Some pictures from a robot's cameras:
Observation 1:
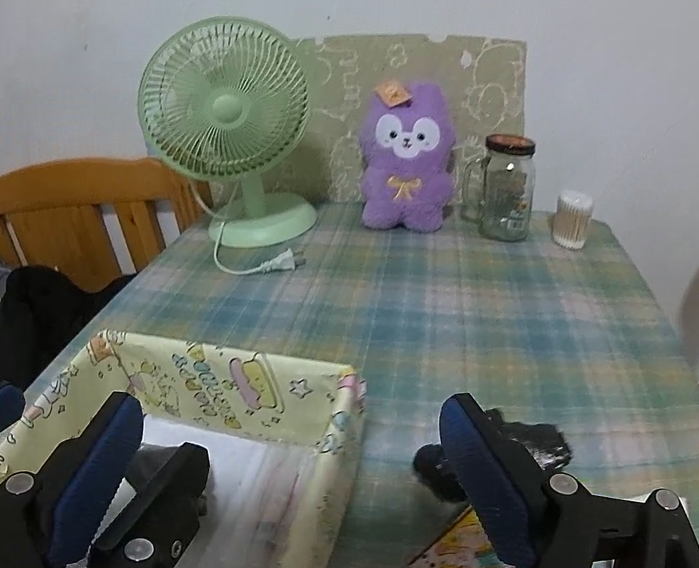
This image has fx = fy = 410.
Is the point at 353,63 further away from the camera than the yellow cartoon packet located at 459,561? Yes
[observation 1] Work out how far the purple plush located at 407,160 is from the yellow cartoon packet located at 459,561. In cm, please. 48.1
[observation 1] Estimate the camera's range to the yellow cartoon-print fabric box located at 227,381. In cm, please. 25.7
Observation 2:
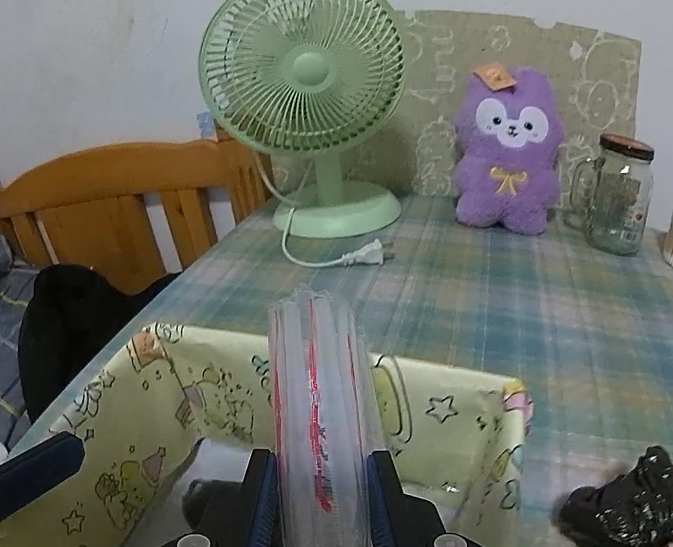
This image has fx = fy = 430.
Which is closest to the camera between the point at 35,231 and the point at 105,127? point at 105,127
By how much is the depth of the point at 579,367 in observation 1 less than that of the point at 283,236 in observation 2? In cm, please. 18.8
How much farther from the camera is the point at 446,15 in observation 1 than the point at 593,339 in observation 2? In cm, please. 18.3
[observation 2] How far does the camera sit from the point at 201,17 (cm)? 58.0
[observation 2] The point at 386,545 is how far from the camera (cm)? 7.3
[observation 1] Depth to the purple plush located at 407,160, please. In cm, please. 54.5
